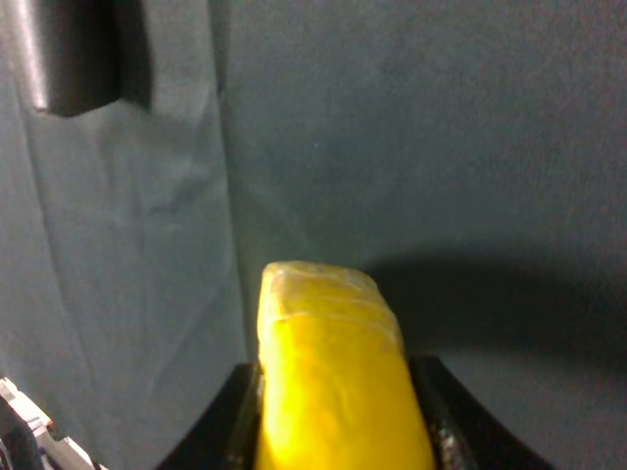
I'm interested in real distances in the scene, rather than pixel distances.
The spot at pixel (340, 263) lies at a distance from the spot at pixel (264, 266) of about 42 mm.
The spot at pixel (494, 311) is more remote from the camera than the spot at pixel (511, 79) by 24 mm.
The range from the camera to the spot at pixel (264, 266) is 252 mm.
Comparing the spot at pixel (190, 284) with the spot at pixel (566, 180), the nearer to the camera is the spot at pixel (566, 180).
Measured from the camera, the spot at pixel (340, 263) is 224 mm away.
The distance between the lens and the spot at pixel (90, 435) is 480 mm.
